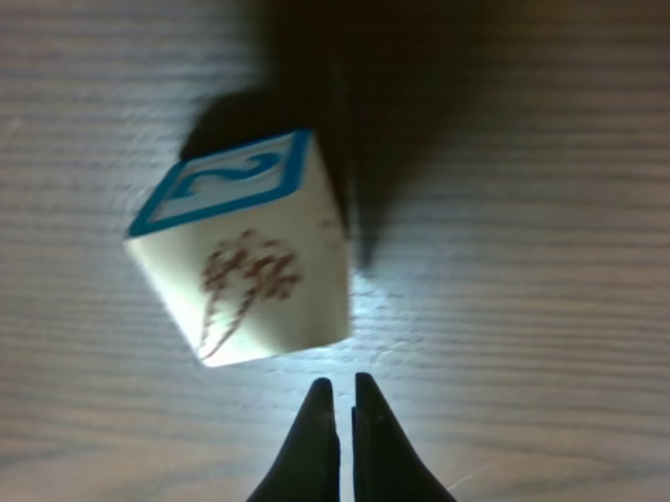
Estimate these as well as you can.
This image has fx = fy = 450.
From where this photo was taken, how far away is the spot at (x=24, y=287)? Tell me briefly. Answer: About 114 mm from the camera.
From where this photo was taken, how far away is the spot at (x=134, y=165)? Tell me briefly. Answer: About 95 mm from the camera.
From where this photo was taken, how far away is the spot at (x=561, y=137)? Tell me briefly. Answer: About 89 mm from the camera.
From where this photo was taken, how far away is the spot at (x=18, y=147)? Tell me briefly. Answer: About 93 mm from the camera.
From where this photo was taken, how far away is the spot at (x=28, y=285)? Tell me briefly. Answer: About 114 mm from the camera.
From where this photo was taken, how far away is the spot at (x=550, y=142)? Tell me briefly. Answer: About 90 mm from the camera.
Tell me the distance from the viewpoint to the spot at (x=371, y=35). Tell me briefly. Answer: Close to 80 mm.
